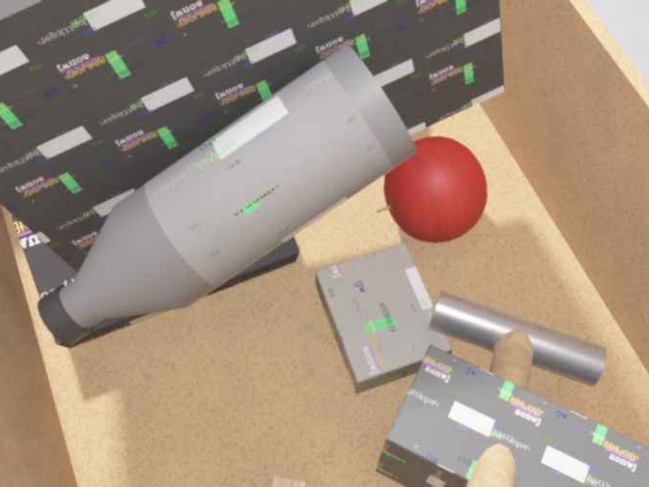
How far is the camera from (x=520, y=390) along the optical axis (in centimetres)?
42.5

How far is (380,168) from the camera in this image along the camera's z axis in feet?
1.271

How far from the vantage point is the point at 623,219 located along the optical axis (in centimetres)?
49.2

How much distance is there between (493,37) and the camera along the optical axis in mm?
443

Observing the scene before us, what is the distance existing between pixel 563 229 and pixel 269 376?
24.2 cm

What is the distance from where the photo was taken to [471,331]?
1.612 feet

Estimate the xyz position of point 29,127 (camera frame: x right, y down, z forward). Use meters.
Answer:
(-0.143, -0.057, 0.376)

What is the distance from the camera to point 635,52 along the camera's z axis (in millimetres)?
1615

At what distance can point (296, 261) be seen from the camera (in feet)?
1.868

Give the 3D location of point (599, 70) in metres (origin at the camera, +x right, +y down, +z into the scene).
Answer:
(0.164, -0.103, 0.458)

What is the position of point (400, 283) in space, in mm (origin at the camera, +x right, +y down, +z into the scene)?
(52, 28, 529)

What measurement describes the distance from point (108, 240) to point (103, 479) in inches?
7.65

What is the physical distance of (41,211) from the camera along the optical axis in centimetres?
42.3

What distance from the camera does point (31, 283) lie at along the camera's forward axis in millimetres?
562

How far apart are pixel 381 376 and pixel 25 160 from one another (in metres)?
0.256

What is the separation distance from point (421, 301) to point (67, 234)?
0.233 meters

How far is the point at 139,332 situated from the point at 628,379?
0.342 m

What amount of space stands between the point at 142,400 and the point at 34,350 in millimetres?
80
